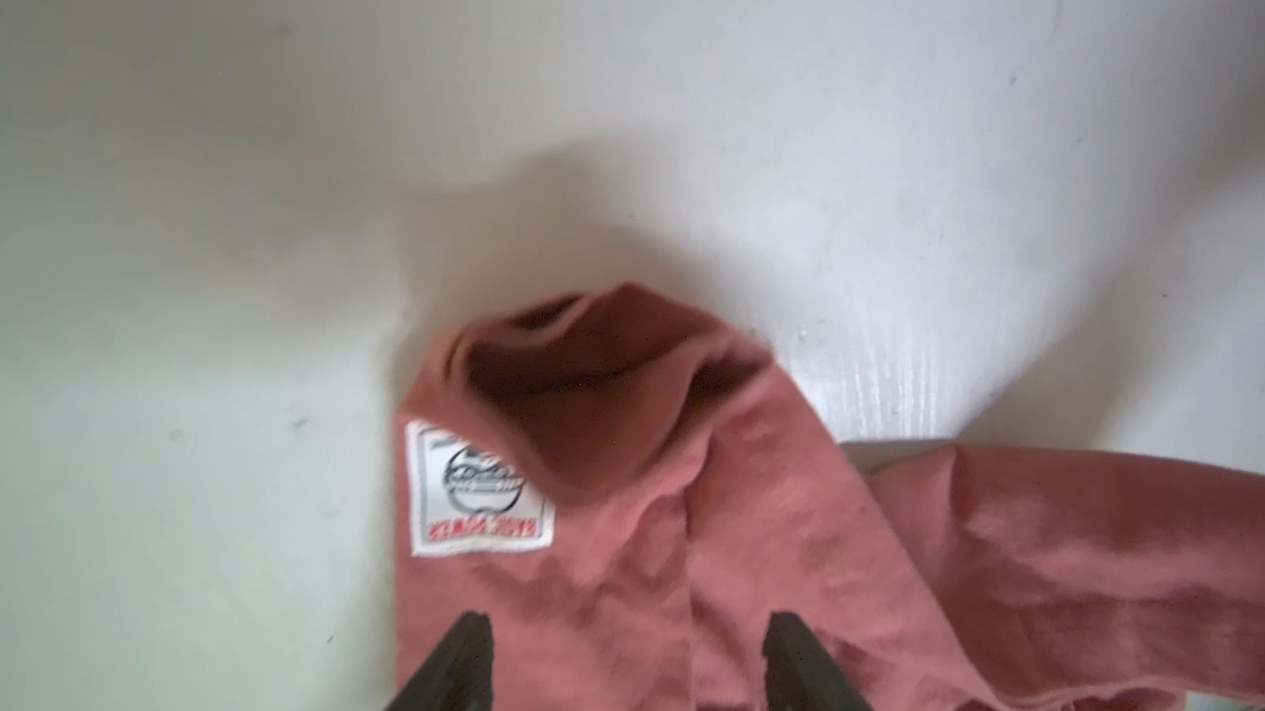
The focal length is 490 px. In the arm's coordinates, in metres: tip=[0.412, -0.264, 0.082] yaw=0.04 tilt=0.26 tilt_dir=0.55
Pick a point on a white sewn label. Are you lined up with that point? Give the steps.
White sewn label: at (480, 490)
Spot straight below the gripper: (587, 500)
Error right in the image ≈ -0.029 m
Error up in the image ≈ 0.004 m
Image right, in the arm's axes = (cos(yaw), sin(yaw)) = (cos(0.04), sin(0.04)) = (0.999, 0.040)
Image up, in the arm's axes = (-sin(yaw), cos(yaw)) = (-0.040, 0.999)
Move = error right × image right + error up × image up = -0.029 × (0.999, 0.040) + 0.004 × (-0.040, 0.999) = (-0.029, 0.003) m
Goal = tip + move = (0.412, -0.264) + (-0.029, 0.003) = (0.383, -0.261) m
Distance to move = √((-0.029)² + 0.003²) = 0.029 m
Lined up (within 0.02 m)? 0.029 ≥ 0.02, so no
